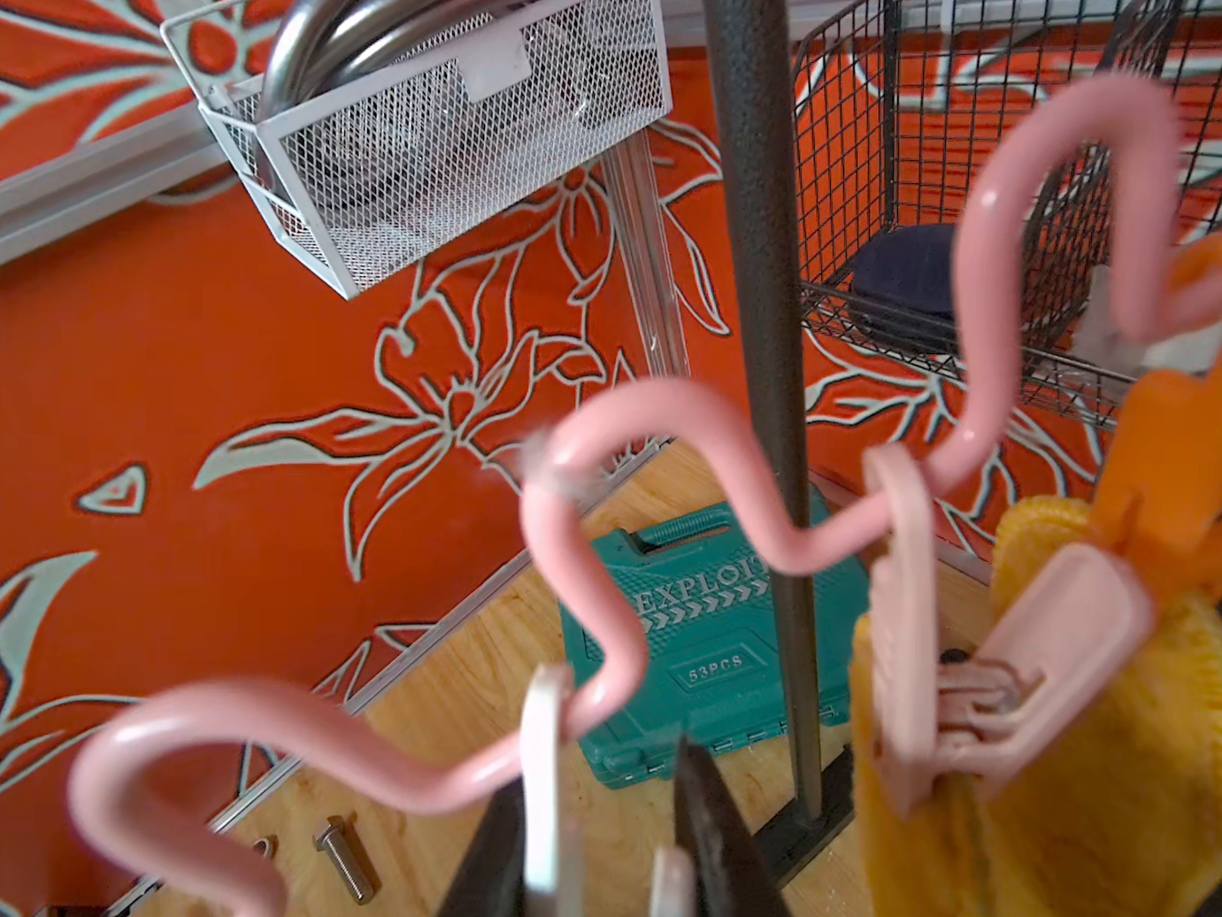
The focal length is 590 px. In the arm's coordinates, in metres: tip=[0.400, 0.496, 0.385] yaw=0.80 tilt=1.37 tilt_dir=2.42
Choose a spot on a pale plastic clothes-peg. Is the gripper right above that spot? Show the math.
Pale plastic clothes-peg: pixel (547, 800)
Going straight down, the gripper lands at: (613, 781)
Error right in the picture ≈ -0.004 m
Error up in the picture ≈ -0.010 m
Picture right, in the arm's axes = (cos(yaw), sin(yaw)) = (cos(0.80), sin(0.80)) = (0.697, 0.717)
Picture up, in the arm's axes = (-sin(yaw), cos(yaw)) = (-0.717, 0.697)
Move = error right × picture right + error up × picture up = -0.004 × (0.697, 0.717) + (-0.010) × (-0.717, 0.697) = (0.004, -0.010) m
Target = tip + move = (0.400, 0.496) + (0.004, -0.010) = (0.404, 0.486) m
Distance to move = √(0.004² + (-0.010)²) = 0.011 m
Lined up (within 0.02 m)? 0.011 < 0.02, so yes
